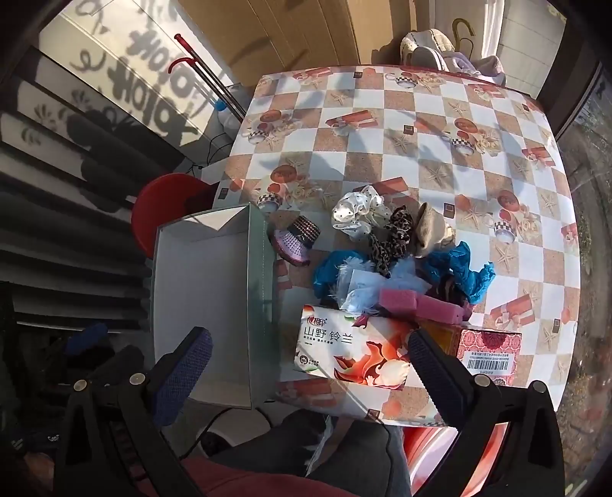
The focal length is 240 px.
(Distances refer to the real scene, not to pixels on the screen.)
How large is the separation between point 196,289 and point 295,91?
502 millimetres

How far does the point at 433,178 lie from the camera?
0.35 meters

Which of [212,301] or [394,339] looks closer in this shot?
[394,339]

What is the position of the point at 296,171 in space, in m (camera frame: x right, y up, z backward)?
(-0.022, 0.169, -0.420)

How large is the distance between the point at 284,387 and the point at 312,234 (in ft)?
0.82

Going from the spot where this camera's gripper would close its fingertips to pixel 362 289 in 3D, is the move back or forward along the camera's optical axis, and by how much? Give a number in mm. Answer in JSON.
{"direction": "forward", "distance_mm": 143}

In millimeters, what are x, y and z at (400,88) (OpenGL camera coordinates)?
(204, 383, -388)

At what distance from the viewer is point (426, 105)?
36.9cm

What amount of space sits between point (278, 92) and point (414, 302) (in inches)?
21.88

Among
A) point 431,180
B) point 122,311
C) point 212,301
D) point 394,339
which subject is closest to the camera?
point 394,339

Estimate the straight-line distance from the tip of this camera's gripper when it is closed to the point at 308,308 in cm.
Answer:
17.7

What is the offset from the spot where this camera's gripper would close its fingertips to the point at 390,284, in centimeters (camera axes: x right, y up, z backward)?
(10.2, 0.8, -15.6)

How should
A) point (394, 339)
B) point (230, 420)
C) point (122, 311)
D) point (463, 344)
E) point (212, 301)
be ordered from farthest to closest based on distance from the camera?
point (122, 311)
point (230, 420)
point (212, 301)
point (394, 339)
point (463, 344)

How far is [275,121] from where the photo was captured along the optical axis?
1.502ft

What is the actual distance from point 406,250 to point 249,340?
0.24 metres

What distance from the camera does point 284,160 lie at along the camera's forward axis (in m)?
0.43

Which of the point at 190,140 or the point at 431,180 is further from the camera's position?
the point at 190,140

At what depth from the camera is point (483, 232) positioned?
1.013 feet

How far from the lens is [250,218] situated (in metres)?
0.31

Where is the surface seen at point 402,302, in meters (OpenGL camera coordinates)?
(0.104, -0.046, -0.245)

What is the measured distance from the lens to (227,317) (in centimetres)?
39.7

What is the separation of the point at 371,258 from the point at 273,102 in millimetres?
447

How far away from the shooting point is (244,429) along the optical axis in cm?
73.7

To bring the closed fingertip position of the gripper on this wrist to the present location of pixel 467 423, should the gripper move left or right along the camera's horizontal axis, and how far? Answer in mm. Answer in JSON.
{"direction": "right", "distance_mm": 45}

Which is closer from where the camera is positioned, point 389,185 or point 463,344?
point 463,344

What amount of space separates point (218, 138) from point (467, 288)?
4.127 ft

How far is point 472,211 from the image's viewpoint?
0.32 m
